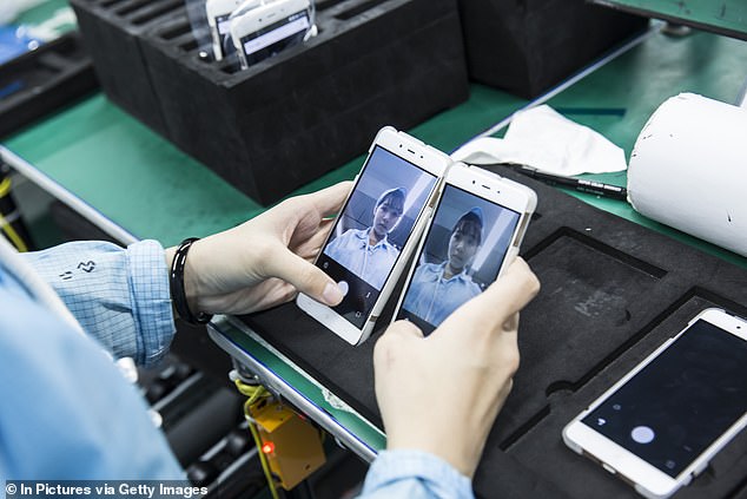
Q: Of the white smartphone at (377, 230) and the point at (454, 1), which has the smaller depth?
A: The white smartphone at (377, 230).
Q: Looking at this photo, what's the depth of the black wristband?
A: Approx. 95.0 centimeters.
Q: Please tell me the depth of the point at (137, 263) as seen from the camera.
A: Approx. 95.0 centimeters.
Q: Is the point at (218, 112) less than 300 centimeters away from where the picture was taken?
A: Yes.
